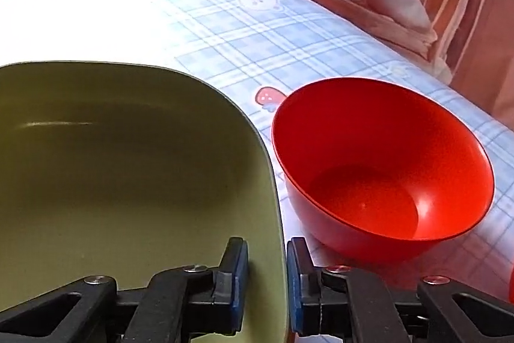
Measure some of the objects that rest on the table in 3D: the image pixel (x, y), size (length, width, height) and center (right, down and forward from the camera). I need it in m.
1. red bowl: [375, 171]; [0.119, 0.114, 0.051]; [0.064, 0.005, 0.245] m

